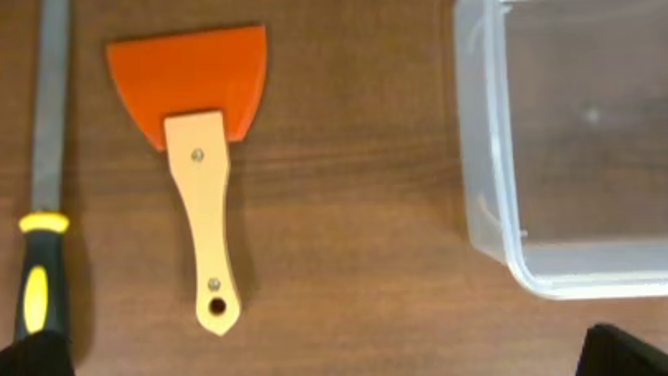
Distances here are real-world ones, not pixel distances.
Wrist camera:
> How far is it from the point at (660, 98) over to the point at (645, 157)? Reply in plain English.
Measured in 3D, the distance from the point at (660, 98) to the point at (645, 157) is 4.1 centimetres.
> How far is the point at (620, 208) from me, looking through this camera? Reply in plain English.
From where the picture was taken, the point at (620, 208) is about 34.1 centimetres away.
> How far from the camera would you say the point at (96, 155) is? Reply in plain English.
The point at (96, 155) sits 32.7 centimetres from the camera.
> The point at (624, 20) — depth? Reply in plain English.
The estimated depth of the point at (624, 20) from the camera is 34.6 centimetres.
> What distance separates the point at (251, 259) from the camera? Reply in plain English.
Measured from the camera, the point at (251, 259) is 32.9 centimetres away.
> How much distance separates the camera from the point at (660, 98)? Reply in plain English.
The distance between the lens and the point at (660, 98) is 34.5 centimetres.
